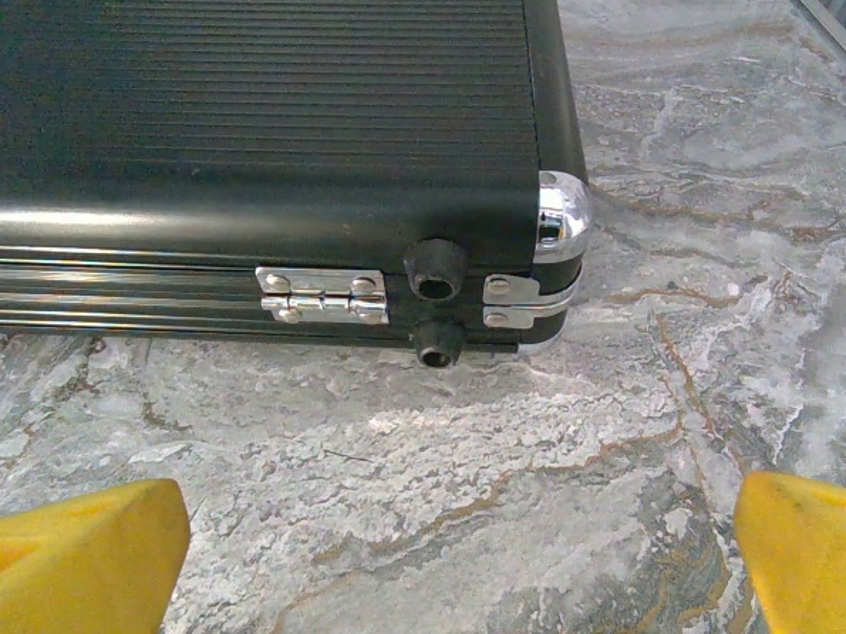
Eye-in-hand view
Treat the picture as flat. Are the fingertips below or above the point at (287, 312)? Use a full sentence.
In the picture, the fingertips are below the point at (287, 312).
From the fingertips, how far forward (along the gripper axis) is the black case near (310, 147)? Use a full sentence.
Depth-wise, along the approach, the black case lies in front of the fingers by 67 mm.
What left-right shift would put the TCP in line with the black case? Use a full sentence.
Taken left-right from the claw, the black case is located 37 mm left.
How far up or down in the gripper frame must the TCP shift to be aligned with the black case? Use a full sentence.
In the gripper's frame, the black case sits relative to its pointing line, up or down, at 46 mm up.
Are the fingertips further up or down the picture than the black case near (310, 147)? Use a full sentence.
The fingertips are further down in the picture.
